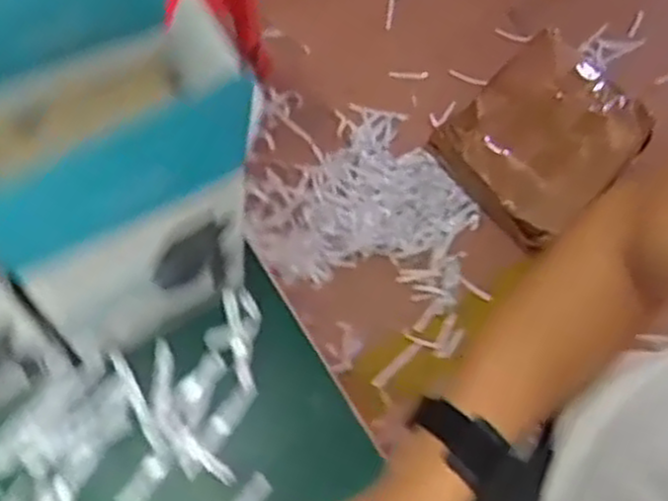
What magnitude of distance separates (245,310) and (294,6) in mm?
1278

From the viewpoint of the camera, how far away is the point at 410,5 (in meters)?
1.812

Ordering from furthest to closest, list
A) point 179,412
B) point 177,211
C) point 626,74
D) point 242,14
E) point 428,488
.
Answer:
point 626,74, point 242,14, point 179,412, point 177,211, point 428,488

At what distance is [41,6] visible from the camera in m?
0.478

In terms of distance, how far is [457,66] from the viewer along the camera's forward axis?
1.860 metres

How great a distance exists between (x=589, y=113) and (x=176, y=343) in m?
1.178

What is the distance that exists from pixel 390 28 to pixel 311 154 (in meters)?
0.416

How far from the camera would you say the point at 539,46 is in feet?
5.475

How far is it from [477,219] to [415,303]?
22.3 cm

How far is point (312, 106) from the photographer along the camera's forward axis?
170.5cm

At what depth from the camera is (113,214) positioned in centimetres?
45.7

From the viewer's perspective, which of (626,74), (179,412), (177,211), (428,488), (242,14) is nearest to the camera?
(428,488)

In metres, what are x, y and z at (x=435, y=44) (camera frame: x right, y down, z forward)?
(0.239, -0.484, 1.823)

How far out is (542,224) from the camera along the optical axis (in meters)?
1.558

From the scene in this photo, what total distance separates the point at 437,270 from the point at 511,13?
2.332ft

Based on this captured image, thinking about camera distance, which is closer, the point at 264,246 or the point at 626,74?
the point at 264,246

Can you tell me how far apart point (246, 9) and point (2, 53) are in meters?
1.041

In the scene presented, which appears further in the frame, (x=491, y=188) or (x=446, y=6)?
(x=446, y=6)

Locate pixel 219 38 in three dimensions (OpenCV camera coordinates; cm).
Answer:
(-6.6, -12.3, 45.4)

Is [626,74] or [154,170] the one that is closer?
[154,170]

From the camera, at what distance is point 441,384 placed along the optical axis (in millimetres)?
1493

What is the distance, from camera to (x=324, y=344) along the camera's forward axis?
1507 millimetres

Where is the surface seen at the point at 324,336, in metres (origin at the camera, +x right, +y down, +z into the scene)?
(-0.018, 0.167, 1.504)
